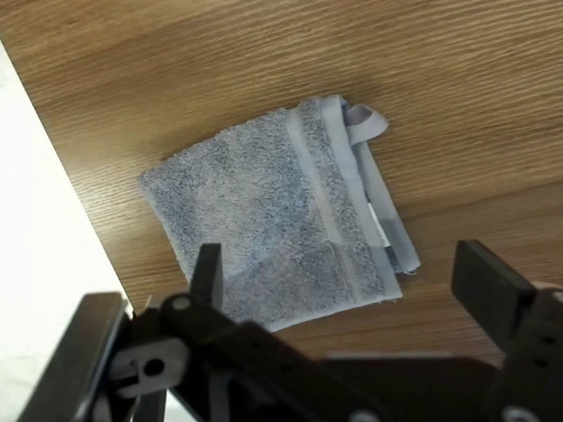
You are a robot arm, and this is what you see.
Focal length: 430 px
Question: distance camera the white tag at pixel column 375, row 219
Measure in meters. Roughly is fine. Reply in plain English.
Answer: It's about 0.32 m away.

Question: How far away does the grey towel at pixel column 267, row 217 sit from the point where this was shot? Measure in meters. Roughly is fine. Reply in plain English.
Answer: 0.33 m, roughly.

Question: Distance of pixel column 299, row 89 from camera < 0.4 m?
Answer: yes

